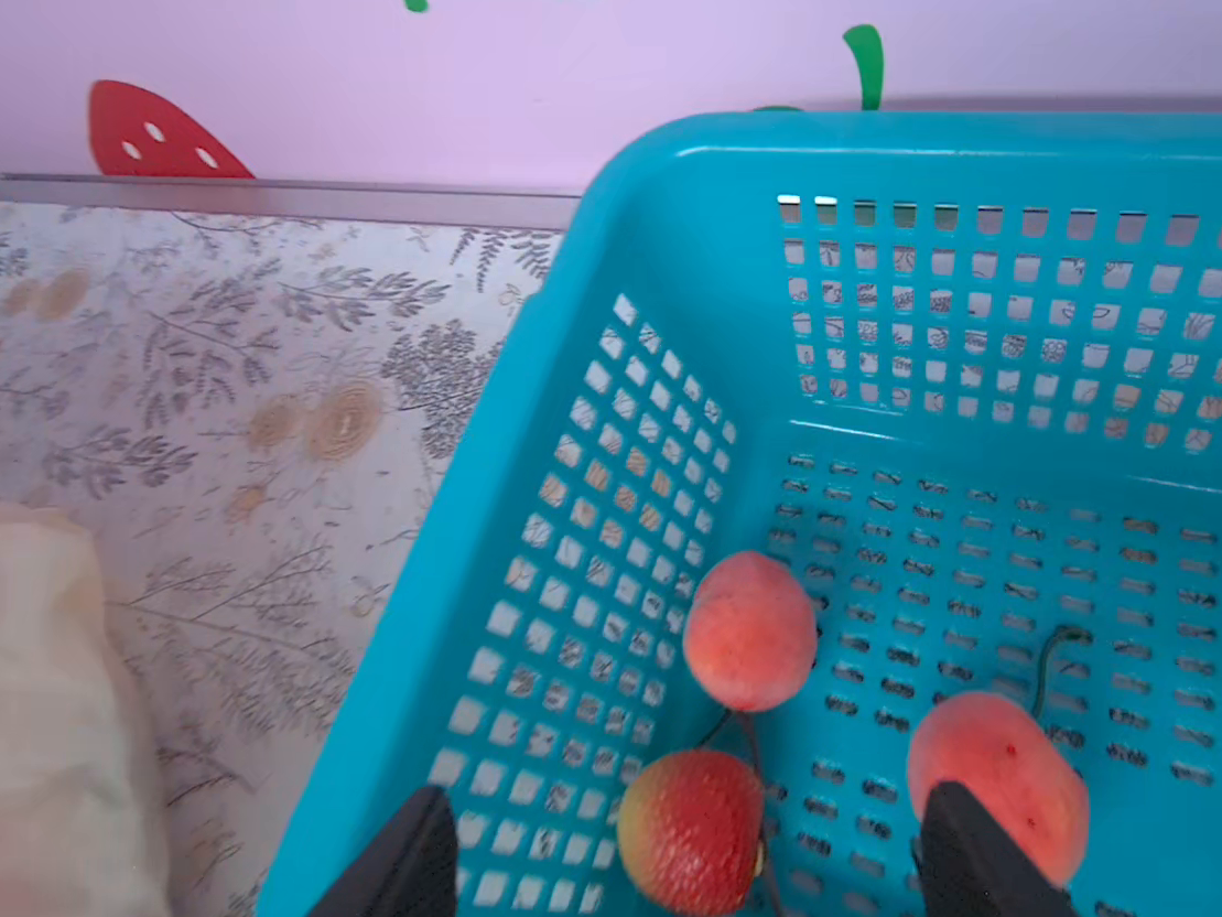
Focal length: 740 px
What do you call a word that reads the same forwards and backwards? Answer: It's called a palindrome.
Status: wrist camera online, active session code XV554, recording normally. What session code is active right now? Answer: XV554
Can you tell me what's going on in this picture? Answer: A gripper is reaching over a blue plastic basket holding some reddish fruit-like items, on a surface with a plant pattern.
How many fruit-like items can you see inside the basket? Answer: Three
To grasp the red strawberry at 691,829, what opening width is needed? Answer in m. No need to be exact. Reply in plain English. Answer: roughly 0.04 m
